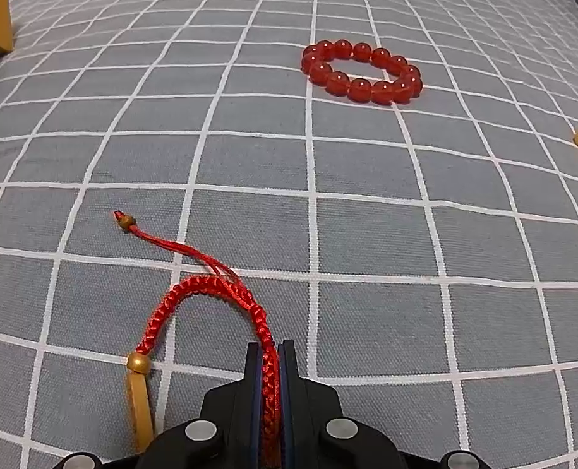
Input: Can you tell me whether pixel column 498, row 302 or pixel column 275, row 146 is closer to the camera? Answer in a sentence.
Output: For pixel column 498, row 302 versus pixel column 275, row 146, closer to the camera is pixel column 498, row 302.
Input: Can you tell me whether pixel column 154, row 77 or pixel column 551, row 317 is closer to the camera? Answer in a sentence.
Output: For pixel column 154, row 77 versus pixel column 551, row 317, closer to the camera is pixel column 551, row 317.
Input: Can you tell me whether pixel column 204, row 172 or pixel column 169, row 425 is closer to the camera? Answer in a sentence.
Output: For pixel column 204, row 172 versus pixel column 169, row 425, closer to the camera is pixel column 169, row 425.
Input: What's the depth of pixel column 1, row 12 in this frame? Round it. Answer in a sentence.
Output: The depth of pixel column 1, row 12 is 0.23 metres.
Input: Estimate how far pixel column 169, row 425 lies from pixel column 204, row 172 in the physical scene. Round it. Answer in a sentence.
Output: Pixel column 169, row 425 lies at a distance from pixel column 204, row 172 of about 0.11 metres.
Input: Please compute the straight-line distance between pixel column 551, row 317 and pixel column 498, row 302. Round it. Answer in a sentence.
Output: Pixel column 551, row 317 and pixel column 498, row 302 sit about 0.03 metres from each other.
